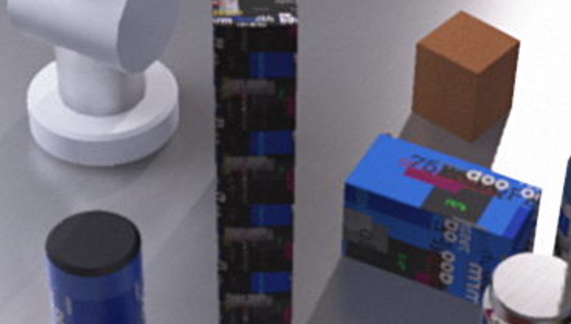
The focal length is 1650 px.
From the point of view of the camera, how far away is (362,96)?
4.852ft

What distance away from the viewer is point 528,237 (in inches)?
50.30

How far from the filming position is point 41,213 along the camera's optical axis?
53.61 inches

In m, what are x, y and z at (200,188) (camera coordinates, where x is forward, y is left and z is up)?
(1.386, 0.070, -0.022)

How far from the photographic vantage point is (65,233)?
1.168 metres

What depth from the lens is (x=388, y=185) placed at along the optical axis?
4.170 ft

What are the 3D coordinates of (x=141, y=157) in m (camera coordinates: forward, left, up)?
(1.408, 0.121, 0.004)

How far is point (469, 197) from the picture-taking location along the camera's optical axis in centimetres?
126.1

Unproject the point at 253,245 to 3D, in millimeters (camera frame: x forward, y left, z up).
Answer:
(1183, 22, -60)

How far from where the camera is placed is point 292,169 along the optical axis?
3.728 feet

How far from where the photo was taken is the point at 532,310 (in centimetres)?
109.7

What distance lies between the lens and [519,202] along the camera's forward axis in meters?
1.258
